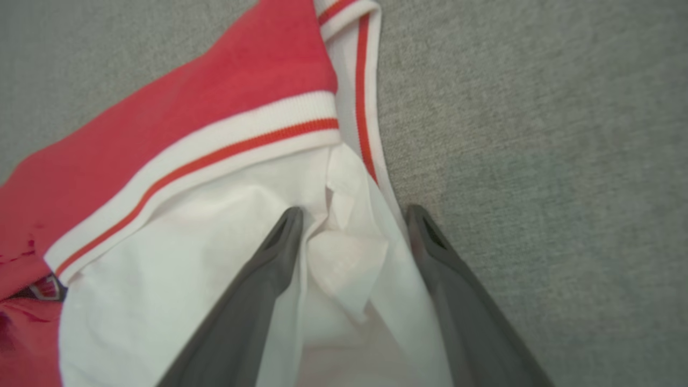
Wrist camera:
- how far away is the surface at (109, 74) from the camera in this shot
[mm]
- The camera sees the surface at (109, 74) at a depth of 137 millimeters.
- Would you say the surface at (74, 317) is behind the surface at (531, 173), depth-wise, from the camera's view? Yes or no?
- Yes.
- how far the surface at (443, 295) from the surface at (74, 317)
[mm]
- A string stretched from the surface at (443, 295) to the surface at (74, 317) would measure 162 millimeters.
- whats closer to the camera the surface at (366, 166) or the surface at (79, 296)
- Between the surface at (366, 166) and the surface at (79, 296), the one that comes first in depth is the surface at (366, 166).
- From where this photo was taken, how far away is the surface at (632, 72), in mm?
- In camera coordinates, the surface at (632, 72) has a depth of 76 millimeters.
